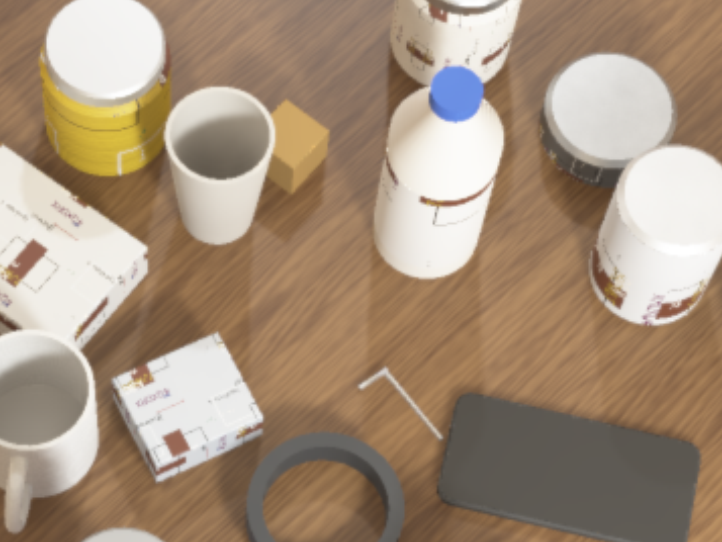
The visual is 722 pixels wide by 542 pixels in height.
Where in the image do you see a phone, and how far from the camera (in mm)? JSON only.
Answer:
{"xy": [569, 474], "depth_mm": 1456}

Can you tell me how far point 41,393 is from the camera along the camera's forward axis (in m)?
1.458

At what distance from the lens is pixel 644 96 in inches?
60.68

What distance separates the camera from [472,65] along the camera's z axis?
5.053 ft

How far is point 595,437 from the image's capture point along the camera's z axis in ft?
4.816

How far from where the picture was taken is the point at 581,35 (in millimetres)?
1598

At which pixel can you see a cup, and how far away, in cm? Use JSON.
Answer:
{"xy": [219, 150], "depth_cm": 149.9}

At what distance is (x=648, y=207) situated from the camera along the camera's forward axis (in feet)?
4.668

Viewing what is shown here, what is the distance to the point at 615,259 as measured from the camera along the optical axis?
145.9 centimetres

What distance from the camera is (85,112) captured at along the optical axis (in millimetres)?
1451
